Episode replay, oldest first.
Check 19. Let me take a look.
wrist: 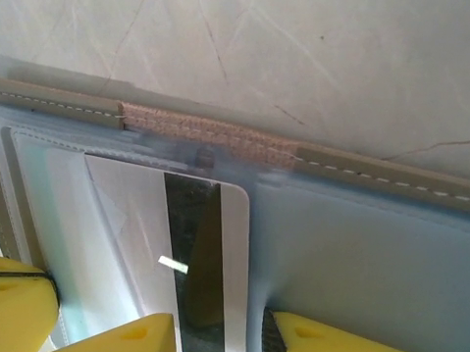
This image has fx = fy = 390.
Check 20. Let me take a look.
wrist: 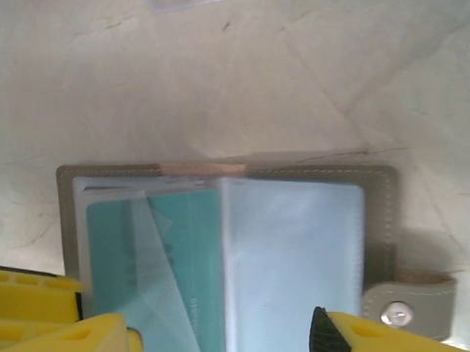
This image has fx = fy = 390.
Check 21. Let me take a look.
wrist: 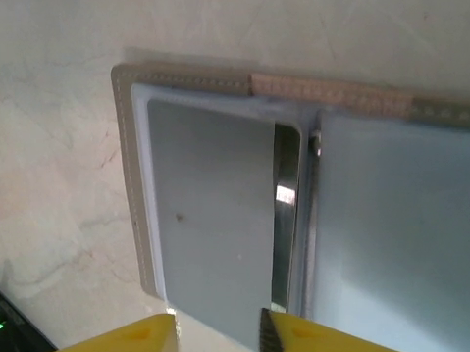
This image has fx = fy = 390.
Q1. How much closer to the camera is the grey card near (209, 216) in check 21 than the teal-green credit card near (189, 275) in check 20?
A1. 2.8 cm

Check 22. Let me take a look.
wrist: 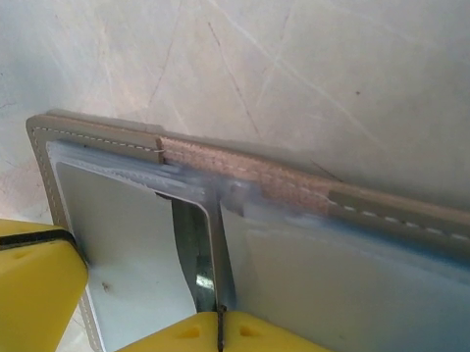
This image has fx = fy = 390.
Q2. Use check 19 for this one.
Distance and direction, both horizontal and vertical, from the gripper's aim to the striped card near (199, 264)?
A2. left by 0.5 cm / up by 1.2 cm

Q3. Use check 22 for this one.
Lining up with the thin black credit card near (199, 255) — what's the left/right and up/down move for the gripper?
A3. left by 0.5 cm / up by 1.8 cm

